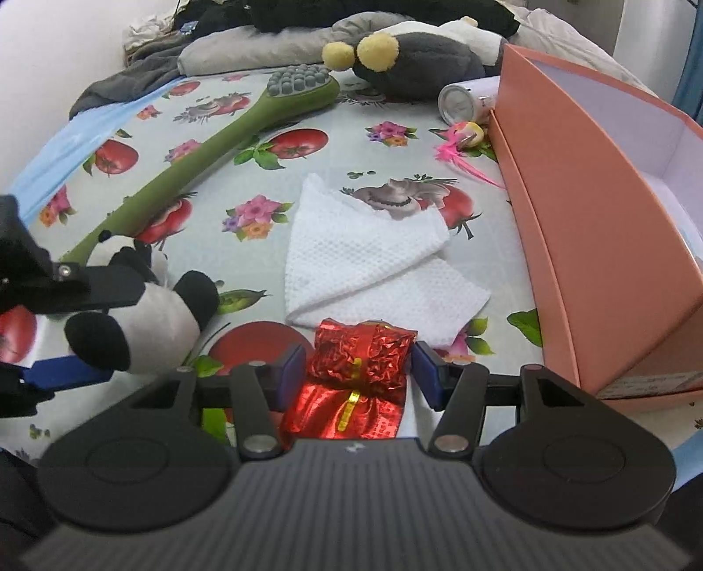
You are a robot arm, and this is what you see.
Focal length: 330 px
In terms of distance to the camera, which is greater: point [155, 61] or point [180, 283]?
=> It's point [155, 61].
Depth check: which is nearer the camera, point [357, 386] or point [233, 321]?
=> Closer: point [357, 386]
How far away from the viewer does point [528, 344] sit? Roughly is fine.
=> Depth: 18cm.
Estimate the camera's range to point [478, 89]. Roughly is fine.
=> About 32cm.
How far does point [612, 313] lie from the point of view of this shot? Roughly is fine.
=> It's 11cm away.
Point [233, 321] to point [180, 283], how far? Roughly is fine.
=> It's about 4cm.
